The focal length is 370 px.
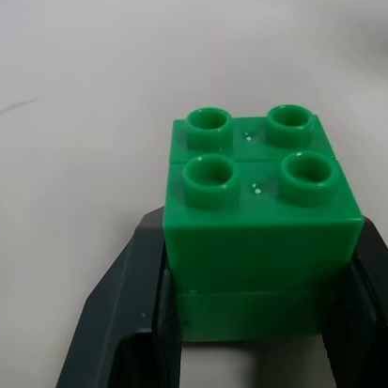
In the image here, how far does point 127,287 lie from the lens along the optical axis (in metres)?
0.062

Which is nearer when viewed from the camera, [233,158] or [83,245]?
[233,158]

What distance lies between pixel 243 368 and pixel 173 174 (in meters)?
0.046

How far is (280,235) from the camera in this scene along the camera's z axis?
0.063 m

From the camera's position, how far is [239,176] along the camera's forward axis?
0.235 ft

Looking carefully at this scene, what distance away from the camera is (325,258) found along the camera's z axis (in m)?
0.066

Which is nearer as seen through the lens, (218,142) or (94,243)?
(218,142)

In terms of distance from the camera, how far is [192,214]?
64 millimetres

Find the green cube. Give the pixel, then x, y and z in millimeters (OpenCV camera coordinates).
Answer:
(259, 212), at (11, 3, 64)

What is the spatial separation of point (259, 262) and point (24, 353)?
0.064m

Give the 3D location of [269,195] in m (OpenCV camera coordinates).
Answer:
(0.014, 0.000, 0.067)

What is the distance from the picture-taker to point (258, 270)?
0.223ft

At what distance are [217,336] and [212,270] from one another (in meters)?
0.024

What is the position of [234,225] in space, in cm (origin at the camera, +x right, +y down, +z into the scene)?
(0.7, 0.5, 6.2)

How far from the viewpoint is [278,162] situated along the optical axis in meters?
0.074

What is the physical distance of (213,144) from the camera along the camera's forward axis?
0.078 meters

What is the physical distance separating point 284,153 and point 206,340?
0.146 feet

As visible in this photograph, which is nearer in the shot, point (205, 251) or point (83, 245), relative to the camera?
point (205, 251)
